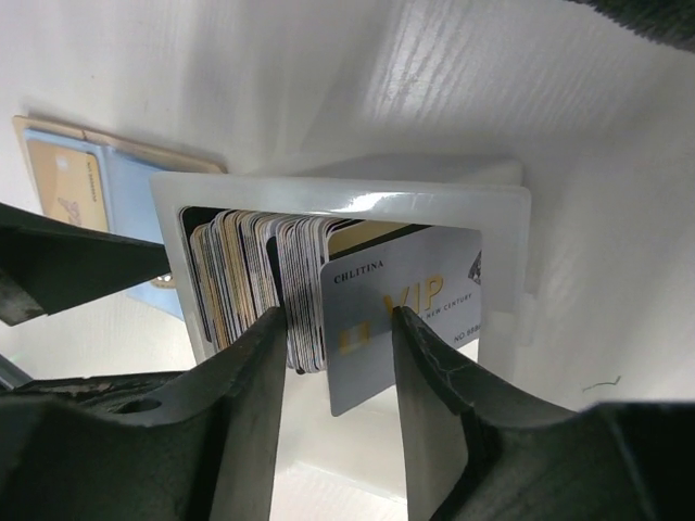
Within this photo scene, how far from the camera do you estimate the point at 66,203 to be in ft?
1.000

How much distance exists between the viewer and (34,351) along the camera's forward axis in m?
0.417

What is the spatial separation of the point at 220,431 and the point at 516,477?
4.0 cm

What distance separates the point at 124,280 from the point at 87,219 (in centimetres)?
12.3

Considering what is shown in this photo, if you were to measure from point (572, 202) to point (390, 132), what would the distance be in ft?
0.248

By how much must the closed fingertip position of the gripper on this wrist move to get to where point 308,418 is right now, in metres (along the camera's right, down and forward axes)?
(-0.018, 0.067, 0.099)

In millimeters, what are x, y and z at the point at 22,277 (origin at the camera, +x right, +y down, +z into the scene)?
(-129, 7, 184)

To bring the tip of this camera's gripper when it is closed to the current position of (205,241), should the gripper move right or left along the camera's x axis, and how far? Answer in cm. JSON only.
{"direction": "left", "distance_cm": 4.4}

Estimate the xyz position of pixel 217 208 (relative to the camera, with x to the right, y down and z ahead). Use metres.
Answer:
(-0.041, -0.016, 0.147)

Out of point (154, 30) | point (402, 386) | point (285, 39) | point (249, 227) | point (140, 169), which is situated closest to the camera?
point (402, 386)

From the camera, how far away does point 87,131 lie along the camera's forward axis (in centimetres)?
27.2

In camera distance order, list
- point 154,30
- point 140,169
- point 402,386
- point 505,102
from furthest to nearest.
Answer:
point 140,169, point 154,30, point 505,102, point 402,386

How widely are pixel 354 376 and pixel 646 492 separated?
12.5cm

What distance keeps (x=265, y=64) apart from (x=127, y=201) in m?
0.130

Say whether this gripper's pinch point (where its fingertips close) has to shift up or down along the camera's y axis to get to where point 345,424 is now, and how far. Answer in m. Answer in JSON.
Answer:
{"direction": "down", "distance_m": 0.070}

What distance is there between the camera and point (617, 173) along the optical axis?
16.5 centimetres

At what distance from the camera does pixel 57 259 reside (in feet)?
0.609

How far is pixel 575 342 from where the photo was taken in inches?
7.75

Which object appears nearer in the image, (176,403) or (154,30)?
(176,403)

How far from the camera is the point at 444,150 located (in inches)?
7.38

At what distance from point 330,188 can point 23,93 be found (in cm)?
26.1

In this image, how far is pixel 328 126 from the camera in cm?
20.5

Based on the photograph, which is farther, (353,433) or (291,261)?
(353,433)

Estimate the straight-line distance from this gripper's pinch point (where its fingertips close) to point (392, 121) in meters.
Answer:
0.088

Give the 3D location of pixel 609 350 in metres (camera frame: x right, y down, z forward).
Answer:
(0.108, 0.037, 0.192)

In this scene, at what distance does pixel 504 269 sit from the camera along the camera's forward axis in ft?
0.377

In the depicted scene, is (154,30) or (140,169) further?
(140,169)
